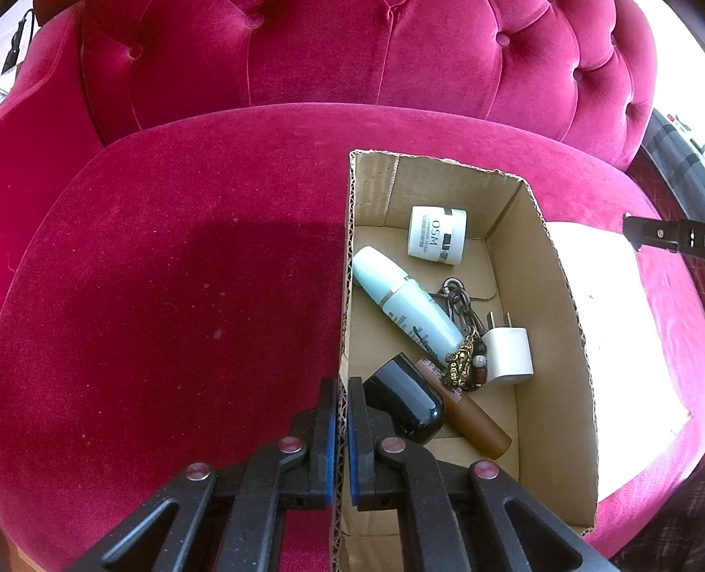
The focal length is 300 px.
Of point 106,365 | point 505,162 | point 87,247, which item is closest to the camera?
point 106,365

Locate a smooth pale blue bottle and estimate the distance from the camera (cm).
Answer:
(404, 301), 17.6 cm

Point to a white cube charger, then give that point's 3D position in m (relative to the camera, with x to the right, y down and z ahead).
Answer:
(507, 349), at (0.095, 0.037, 0.159)

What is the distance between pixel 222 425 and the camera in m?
0.153

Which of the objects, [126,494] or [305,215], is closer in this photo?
[126,494]

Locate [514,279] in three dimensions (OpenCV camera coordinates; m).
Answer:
(0.115, -0.006, 0.188)

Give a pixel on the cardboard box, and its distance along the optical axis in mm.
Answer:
(561, 323), 139 mm

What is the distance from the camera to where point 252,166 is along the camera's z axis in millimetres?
261

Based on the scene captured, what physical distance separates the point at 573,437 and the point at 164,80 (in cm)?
54.1

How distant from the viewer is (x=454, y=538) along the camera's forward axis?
0.040 meters

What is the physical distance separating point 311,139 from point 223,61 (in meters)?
0.187

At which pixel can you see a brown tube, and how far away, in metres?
[469,416], 0.149 metres

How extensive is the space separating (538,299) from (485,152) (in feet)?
0.745

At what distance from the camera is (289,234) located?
8.85 inches

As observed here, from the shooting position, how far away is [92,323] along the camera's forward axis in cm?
17.4

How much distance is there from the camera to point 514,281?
0.615ft

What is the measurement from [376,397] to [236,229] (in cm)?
16.8

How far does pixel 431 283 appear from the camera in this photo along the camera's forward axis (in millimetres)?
210

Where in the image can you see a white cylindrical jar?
(437, 236)

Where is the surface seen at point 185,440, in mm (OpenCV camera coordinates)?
(-103, 95, 145)

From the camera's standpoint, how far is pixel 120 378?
156 millimetres

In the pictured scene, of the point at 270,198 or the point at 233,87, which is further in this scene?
the point at 233,87
